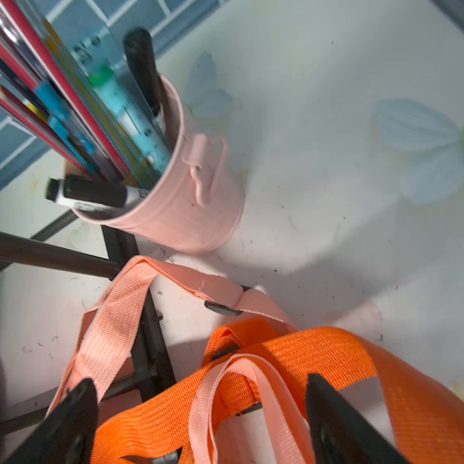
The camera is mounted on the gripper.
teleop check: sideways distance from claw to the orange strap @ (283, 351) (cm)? 5.4 to the right
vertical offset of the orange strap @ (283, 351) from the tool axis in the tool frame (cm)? 4.5 down
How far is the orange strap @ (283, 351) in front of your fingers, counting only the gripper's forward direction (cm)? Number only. 5.5
